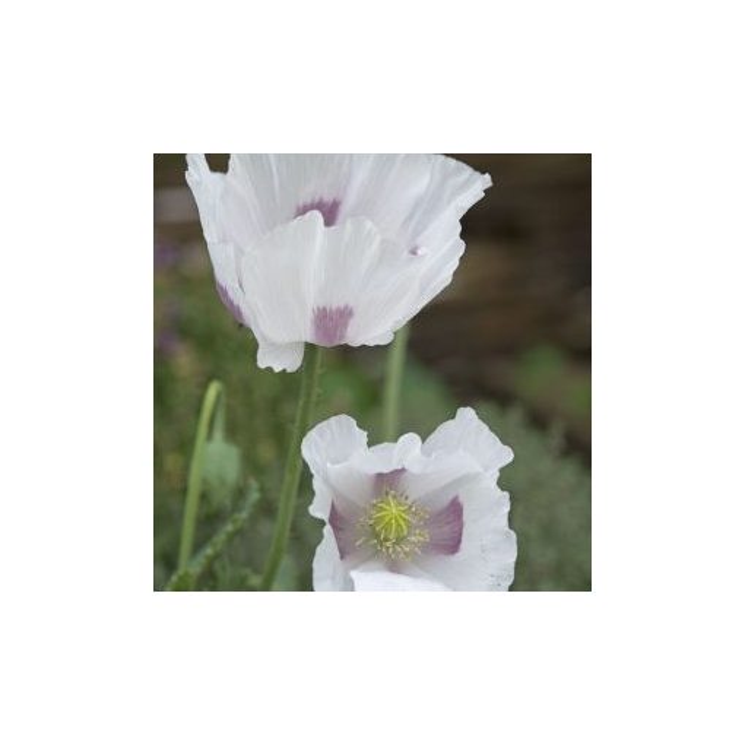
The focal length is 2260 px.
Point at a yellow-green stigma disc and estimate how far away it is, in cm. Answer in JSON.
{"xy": [395, 525], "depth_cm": 73.4}
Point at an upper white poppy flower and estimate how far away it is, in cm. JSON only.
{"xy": [330, 243], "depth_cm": 70.4}
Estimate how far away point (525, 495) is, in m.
0.913
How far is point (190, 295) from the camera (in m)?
0.955
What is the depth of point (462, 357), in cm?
105.7
